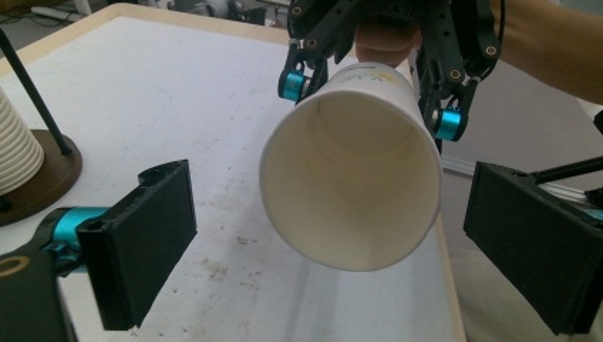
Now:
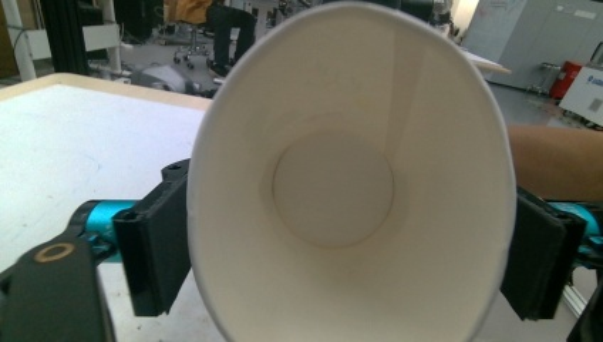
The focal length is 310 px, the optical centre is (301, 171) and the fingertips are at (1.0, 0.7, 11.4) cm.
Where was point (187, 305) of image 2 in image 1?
[255, 214]
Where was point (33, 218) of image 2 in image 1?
[131, 143]
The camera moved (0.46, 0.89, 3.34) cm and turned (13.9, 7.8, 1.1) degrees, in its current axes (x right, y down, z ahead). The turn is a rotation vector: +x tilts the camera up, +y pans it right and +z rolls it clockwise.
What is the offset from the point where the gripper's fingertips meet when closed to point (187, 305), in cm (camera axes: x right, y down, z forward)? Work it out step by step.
Same point in image 1: (255, 214)
Lens distortion: small, but the parallax is too slight for a reliable depth
Depth by eye: about 20.9 cm
Right of the camera = (x - centre x) * depth / focal length = (187 - 301) * 20.9 / 310 = -7.7 cm
Down from the camera = (y - centre y) * depth / focal length = (305 - 171) * 20.9 / 310 = 9.0 cm
From the fingertips = (right, down, depth) - fingertips = (-7.7, 9.0, 20.9) - (1.0, 0.7, 11.4) = (-8.7, 8.3, 9.5) cm
Would closing now pinch that exact spot? no
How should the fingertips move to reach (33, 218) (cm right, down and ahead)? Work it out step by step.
Same point in image 1: (131, 143)
Lens distortion: small
Without the rotation = (131, 143) rotated by (-13.9, -7.8, -1.1) degrees = (69, 224)
Disparity in x = 69 - 33 = 36 px
Pixels from centre = 69 - 301 = -232 px
Depth = (focal length * move right - pixels from centre * move ahead) / disparity = (310 * 0.46 - (-232) * 3.34) / 36 = (142.6 - (-774.88)) / 36 = 917.48 / 36 = 25.5 cm
Right of the camera: about -22.4 cm
Down from the camera: about 4.0 cm
From the fingertips = (right, down, depth) - fingertips = (-22.4, 4.0, 25.5) - (1.0, 0.7, 11.4) = (-23.4, 3.3, 14.1) cm
Would closing now pinch that exact spot? no
